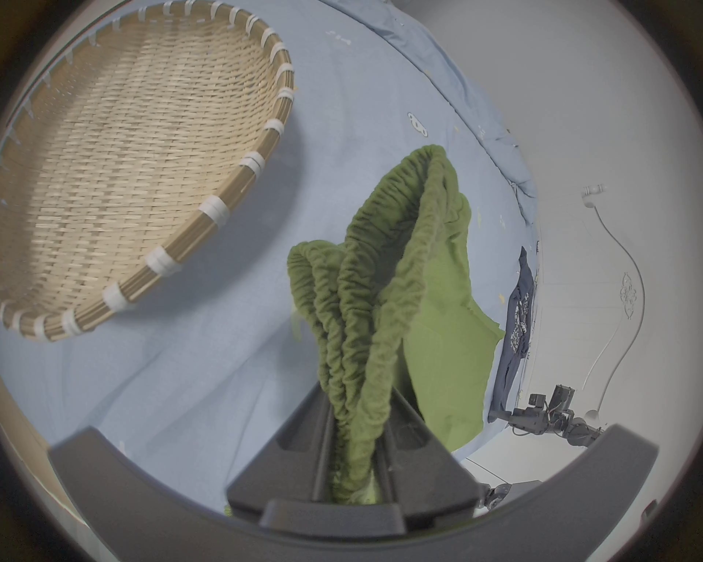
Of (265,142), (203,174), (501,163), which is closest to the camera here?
(265,142)

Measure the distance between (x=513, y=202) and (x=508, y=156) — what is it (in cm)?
19.5

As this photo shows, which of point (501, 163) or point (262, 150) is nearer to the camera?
point (262, 150)

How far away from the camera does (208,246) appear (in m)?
0.120

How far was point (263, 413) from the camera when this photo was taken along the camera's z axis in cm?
13.5

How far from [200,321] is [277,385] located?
0.083 metres

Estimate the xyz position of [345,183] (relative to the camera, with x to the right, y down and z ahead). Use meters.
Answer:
(-0.007, -0.102, 0.182)

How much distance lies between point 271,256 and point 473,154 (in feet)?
1.824

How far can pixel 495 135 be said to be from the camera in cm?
42.6

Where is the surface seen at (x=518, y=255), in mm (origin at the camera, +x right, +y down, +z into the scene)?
(609, -93, 546)

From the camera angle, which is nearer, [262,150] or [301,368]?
[262,150]

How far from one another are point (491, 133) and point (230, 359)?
81.5 cm

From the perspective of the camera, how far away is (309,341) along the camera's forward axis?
0.527 feet

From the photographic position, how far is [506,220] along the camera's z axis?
0.492 metres

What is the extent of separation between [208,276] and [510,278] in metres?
0.685

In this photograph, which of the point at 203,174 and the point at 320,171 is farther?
the point at 320,171

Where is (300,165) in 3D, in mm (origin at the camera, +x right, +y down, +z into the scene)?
(-48, -109, 158)

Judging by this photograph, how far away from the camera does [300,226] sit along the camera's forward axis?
0.158m

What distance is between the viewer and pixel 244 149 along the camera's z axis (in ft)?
0.372

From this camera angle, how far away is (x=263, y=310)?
14.1cm

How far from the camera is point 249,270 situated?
5.37 inches

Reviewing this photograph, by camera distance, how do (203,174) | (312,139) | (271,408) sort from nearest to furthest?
(203,174), (271,408), (312,139)

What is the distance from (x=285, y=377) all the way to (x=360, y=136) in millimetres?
272
